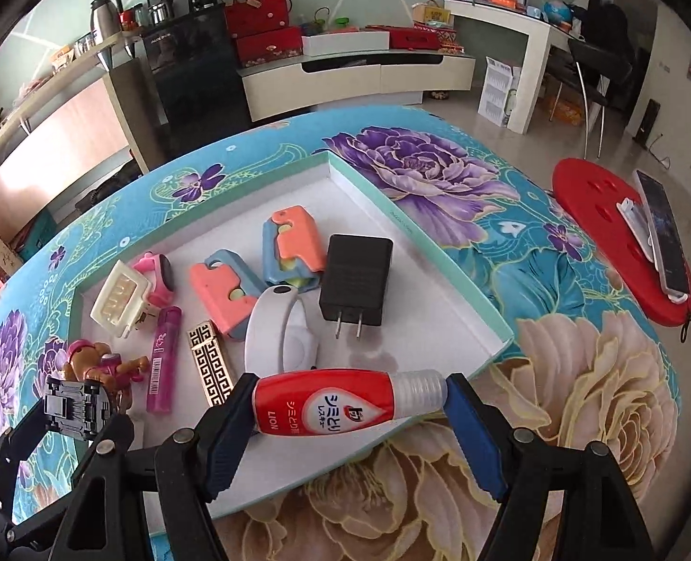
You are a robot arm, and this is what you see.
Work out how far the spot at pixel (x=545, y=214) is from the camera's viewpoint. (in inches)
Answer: approximately 9.4in
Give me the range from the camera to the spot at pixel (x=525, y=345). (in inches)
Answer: approximately 6.4in
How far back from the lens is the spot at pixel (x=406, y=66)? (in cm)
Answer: approximately 115.9cm
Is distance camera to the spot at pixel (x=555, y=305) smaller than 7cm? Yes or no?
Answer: no
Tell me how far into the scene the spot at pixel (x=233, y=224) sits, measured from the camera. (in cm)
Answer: approximately 25.0cm
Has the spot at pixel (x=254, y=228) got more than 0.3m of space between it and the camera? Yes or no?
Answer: no
